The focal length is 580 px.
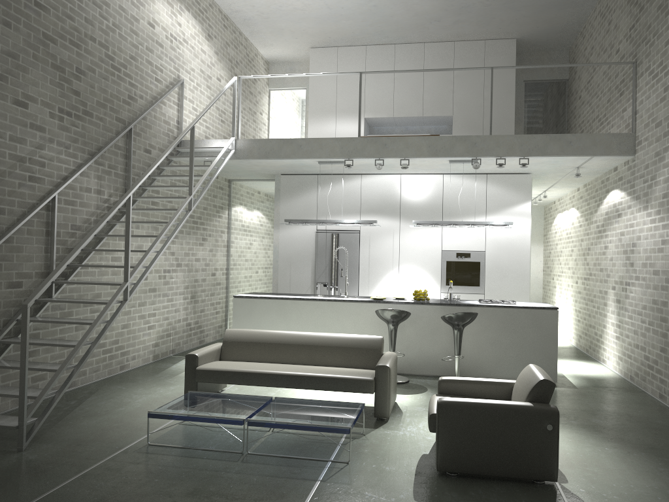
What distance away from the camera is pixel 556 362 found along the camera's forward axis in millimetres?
7423

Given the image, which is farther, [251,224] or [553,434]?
[251,224]

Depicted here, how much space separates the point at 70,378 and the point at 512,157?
6.14 metres

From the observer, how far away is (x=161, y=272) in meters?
8.44

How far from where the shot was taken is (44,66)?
5920 mm

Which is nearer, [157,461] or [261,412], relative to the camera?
[157,461]

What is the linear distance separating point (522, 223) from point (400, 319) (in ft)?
10.8

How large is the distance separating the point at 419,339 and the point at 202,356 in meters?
3.08

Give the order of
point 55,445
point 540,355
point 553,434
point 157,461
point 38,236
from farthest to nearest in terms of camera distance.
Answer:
1. point 540,355
2. point 38,236
3. point 55,445
4. point 157,461
5. point 553,434

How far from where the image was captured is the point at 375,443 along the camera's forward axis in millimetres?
4834

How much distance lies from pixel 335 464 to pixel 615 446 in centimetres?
244

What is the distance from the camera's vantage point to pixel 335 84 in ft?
39.9

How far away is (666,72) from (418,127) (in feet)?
20.7

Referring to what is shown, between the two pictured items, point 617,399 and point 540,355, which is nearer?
point 617,399

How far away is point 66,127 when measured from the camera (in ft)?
20.6

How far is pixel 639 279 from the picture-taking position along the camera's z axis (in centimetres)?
741

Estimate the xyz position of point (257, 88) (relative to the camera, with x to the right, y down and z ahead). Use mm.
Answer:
(-1668, -3498, 12482)

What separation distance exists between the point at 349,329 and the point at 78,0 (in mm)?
5133

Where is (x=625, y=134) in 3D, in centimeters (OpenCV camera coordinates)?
(387, -155, 770)

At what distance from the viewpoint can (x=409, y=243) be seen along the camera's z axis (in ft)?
31.8

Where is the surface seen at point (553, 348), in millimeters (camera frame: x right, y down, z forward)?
(2803, 1244, 7431)

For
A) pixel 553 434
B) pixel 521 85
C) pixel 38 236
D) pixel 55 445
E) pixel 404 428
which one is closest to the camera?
pixel 553 434

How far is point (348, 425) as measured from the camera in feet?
14.5
